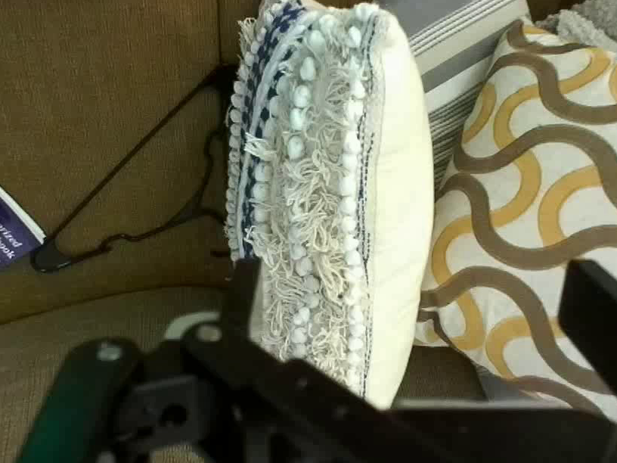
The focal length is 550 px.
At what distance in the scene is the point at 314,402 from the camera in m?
0.09

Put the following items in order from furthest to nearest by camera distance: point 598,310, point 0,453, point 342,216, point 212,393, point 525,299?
point 0,453, point 525,299, point 342,216, point 598,310, point 212,393

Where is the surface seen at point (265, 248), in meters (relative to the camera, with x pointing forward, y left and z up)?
(0.586, 0.046, -0.018)

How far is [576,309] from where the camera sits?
15.2 centimetres

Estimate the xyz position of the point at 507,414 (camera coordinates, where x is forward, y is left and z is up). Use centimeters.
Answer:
(9.5, -3.4, -3.1)

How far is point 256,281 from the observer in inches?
5.54

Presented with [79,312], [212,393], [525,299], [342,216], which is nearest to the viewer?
[212,393]

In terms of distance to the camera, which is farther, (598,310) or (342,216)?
(342,216)

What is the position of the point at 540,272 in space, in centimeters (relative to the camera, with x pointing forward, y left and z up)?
(59.9, -24.9, -4.4)

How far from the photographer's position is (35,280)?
0.84m

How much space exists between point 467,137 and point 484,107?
0.04 m

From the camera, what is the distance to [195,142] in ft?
2.66

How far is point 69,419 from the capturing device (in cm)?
8.9

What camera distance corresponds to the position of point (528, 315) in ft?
2.00

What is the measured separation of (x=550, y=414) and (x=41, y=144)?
30.89 inches

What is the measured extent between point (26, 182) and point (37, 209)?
0.141 feet

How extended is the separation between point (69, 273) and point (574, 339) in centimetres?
82.1

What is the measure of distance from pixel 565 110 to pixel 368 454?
0.64 metres

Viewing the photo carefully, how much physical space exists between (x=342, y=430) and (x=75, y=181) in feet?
2.58

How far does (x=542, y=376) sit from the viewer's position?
612 mm

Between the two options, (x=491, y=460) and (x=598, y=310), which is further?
(x=598, y=310)

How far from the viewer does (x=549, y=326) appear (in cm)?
59.5

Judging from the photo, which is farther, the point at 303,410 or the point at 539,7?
the point at 539,7
